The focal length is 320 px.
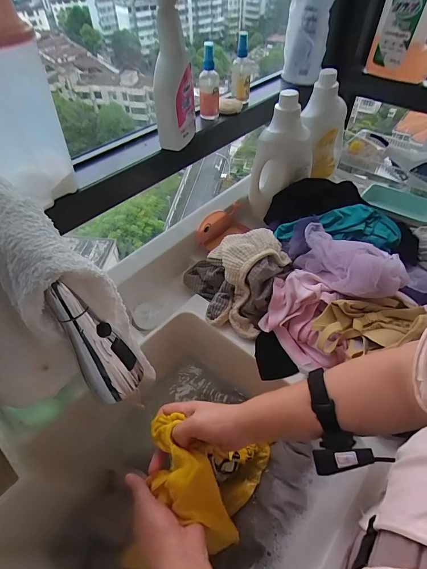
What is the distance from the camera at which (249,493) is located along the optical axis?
1.830ft

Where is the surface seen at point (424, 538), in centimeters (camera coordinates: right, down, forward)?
(14.0, 16.9, 21.0)

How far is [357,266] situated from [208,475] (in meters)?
0.399

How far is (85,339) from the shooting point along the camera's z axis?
0.900ft

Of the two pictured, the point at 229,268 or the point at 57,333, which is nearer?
the point at 57,333

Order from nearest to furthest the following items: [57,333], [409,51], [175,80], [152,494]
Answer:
[57,333]
[152,494]
[175,80]
[409,51]

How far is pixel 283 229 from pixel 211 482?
49.2 centimetres

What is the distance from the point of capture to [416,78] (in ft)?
2.642

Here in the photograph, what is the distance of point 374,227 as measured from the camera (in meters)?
0.677

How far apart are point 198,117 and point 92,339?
595 millimetres

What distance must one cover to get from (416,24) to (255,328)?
818mm

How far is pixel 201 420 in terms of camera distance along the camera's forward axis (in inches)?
17.23

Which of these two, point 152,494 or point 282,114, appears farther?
point 282,114

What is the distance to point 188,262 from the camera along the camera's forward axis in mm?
761

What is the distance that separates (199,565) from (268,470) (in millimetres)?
244

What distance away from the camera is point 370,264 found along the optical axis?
1.756 feet

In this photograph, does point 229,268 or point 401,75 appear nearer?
point 229,268

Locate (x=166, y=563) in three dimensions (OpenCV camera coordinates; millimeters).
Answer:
(-55, 325, 369)

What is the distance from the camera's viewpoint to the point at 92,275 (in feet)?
0.784

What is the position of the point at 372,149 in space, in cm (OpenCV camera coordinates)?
(45.9, -38.9, 91.5)

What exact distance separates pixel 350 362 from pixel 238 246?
28.7cm

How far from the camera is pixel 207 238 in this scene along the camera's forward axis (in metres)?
0.753

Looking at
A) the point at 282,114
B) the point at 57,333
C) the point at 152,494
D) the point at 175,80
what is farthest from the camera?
the point at 282,114
